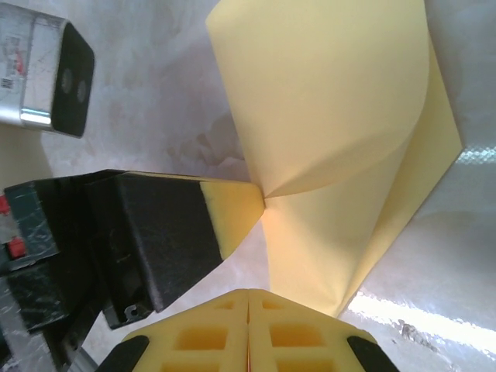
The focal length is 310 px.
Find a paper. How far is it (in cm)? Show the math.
Location: (333, 117)
Opposite edges: (248, 165), (452, 116)
Apparent size = sqrt((452 - 248)^2 + (165 - 116)^2) = 210 px
Physical size: about 9.1 cm
Distance = focal length * physical size / apparent size = 310 * 9.1 / 210 = 13.4 cm
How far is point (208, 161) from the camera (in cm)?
18.4
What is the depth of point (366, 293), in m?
0.12
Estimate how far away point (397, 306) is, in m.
0.12
